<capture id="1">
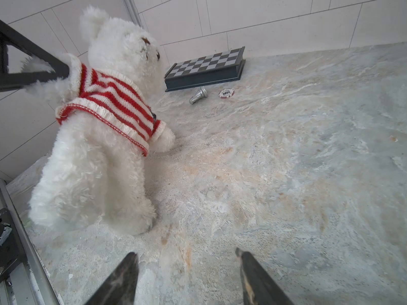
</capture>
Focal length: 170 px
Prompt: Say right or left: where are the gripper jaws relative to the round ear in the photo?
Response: right

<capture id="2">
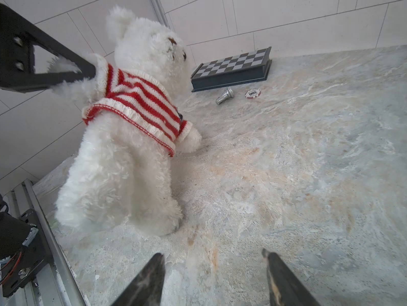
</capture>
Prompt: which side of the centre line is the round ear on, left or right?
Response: left

